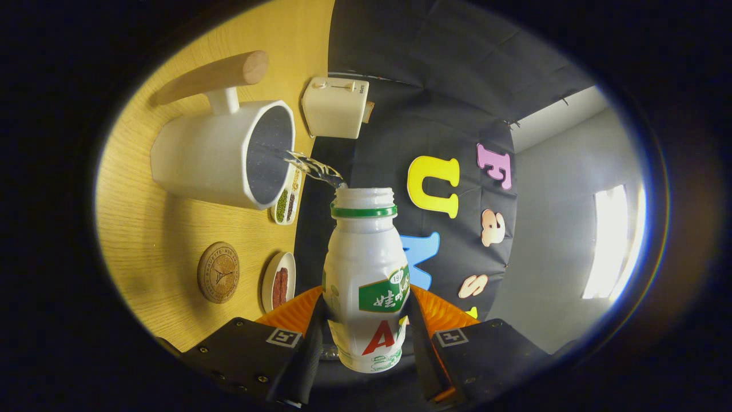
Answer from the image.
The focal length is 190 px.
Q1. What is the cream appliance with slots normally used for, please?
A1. It is a toaster, which is normally used for browning slices of bread.

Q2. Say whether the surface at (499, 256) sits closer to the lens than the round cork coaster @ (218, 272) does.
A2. No

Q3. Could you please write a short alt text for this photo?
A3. A robotic gripper holds a white bottle near a pitcher on a wooden table, with colourful letters on a black backdrop.

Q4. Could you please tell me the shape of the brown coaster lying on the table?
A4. Round and flat

